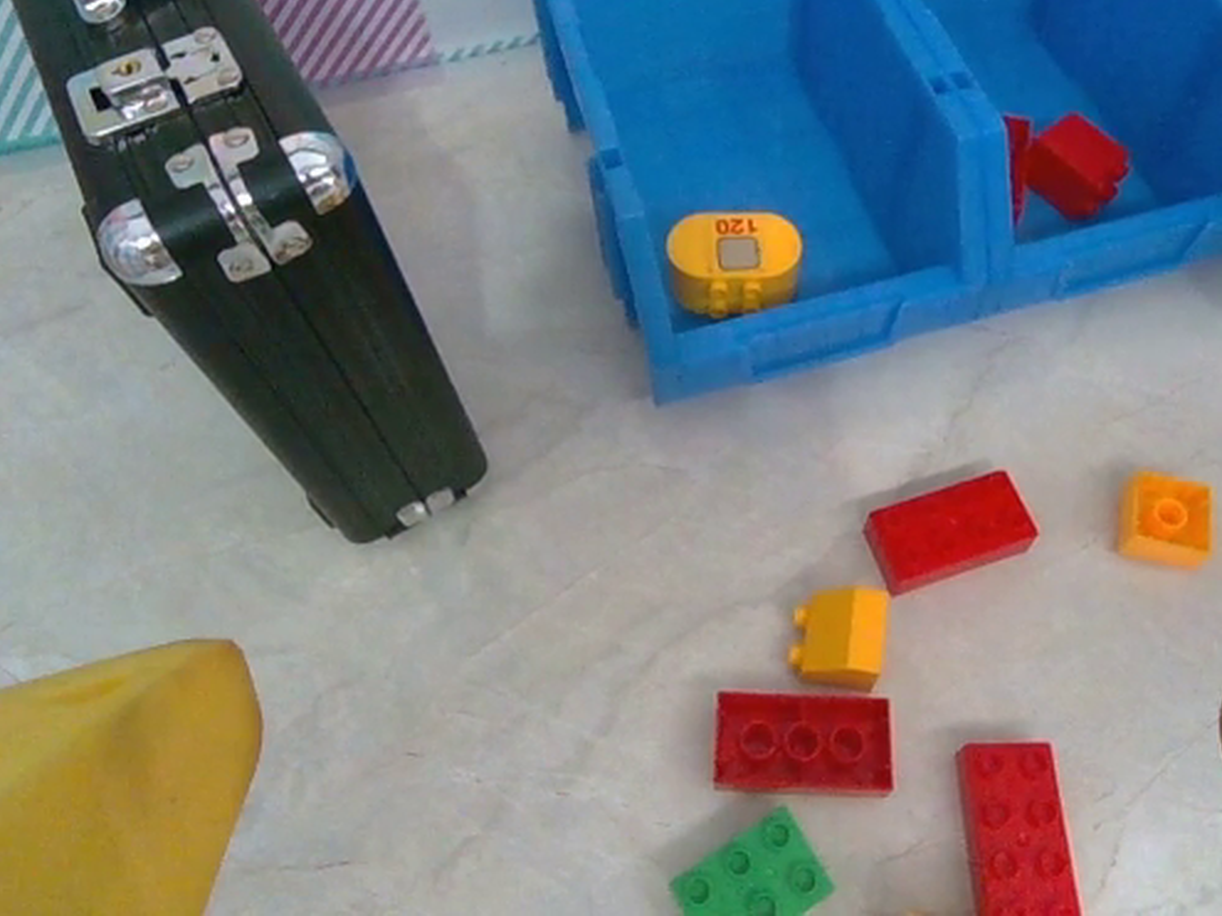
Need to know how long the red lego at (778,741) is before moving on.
At full length, the red lego at (778,741) measures close to 6cm.
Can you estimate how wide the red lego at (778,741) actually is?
To grasp the red lego at (778,741), the gripper must open about 3cm.
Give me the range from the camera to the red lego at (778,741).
The scene depth at the red lego at (778,741) is 35cm.
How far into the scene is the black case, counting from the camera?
The range from the camera to the black case is 24cm.
